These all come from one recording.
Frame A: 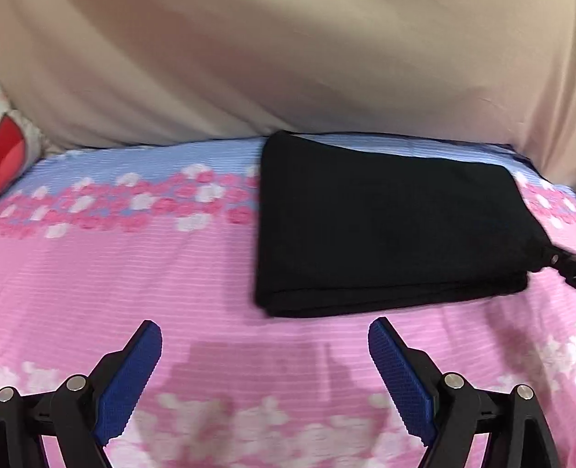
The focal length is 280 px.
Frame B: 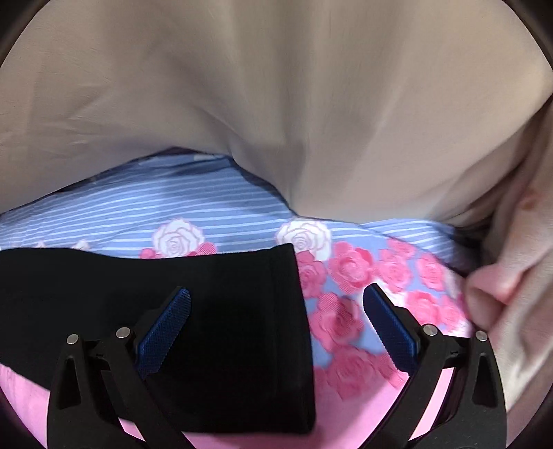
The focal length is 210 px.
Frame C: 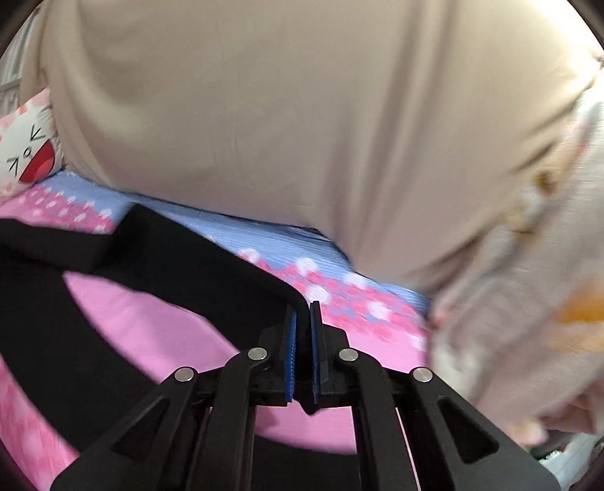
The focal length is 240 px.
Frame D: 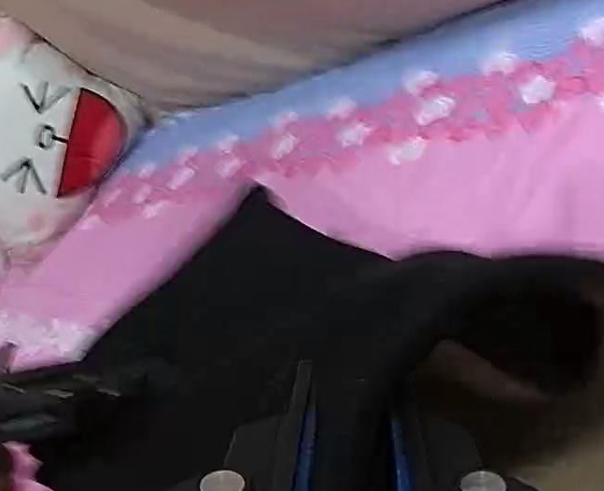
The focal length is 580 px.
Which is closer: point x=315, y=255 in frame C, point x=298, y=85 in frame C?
Point x=298, y=85 in frame C is the nearer one.

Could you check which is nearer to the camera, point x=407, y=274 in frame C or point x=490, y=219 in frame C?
That would be point x=490, y=219 in frame C.

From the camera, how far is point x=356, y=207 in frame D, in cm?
It's roughly 49.6 centimetres from the lens.

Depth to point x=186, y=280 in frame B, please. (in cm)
Somewhere near 12.8 centimetres.

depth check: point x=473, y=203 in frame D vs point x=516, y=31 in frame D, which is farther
Point x=516, y=31 in frame D is deeper.

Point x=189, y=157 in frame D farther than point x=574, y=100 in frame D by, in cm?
Approximately 40.5 centimetres.

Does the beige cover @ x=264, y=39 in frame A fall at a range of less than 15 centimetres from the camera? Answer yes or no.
no

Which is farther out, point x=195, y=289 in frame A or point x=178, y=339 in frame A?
I'd go with point x=195, y=289 in frame A.

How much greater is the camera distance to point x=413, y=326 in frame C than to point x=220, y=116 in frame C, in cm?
Around 7.9 centimetres deeper.

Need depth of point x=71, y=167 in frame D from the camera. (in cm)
Somewhere near 91.1 centimetres.

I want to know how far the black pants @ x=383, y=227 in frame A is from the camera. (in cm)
The depth is 23.6 centimetres.

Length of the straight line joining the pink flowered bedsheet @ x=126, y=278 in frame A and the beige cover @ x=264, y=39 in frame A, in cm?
They're about 29.4 centimetres apart.

